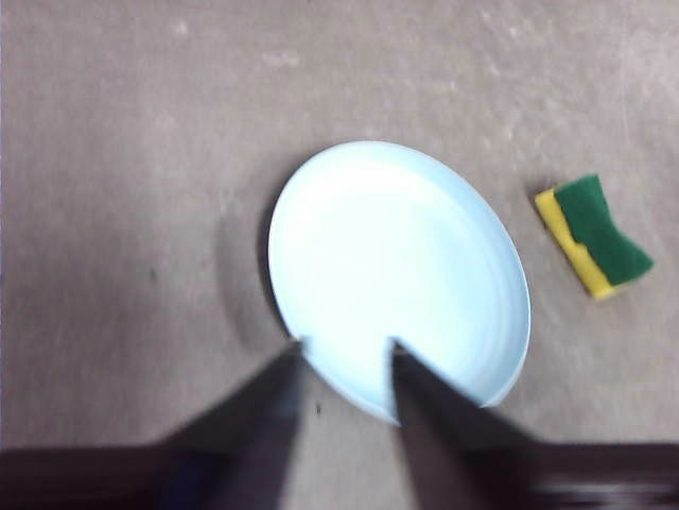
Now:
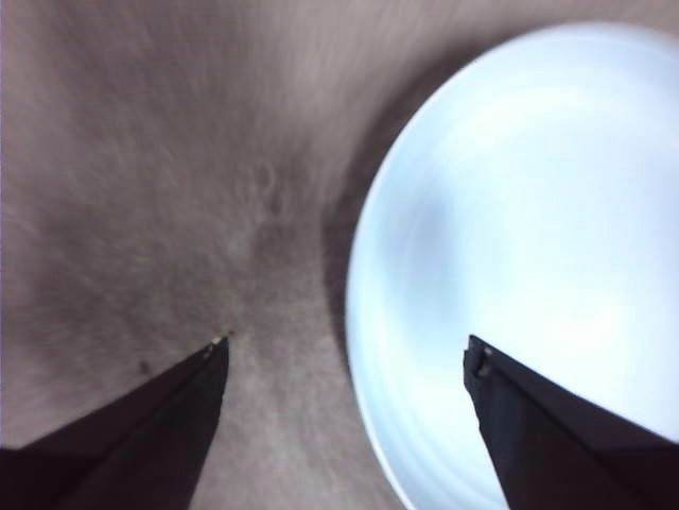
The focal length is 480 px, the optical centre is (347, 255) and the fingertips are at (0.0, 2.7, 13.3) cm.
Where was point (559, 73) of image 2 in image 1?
[365, 165]
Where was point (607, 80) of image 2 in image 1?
[389, 170]
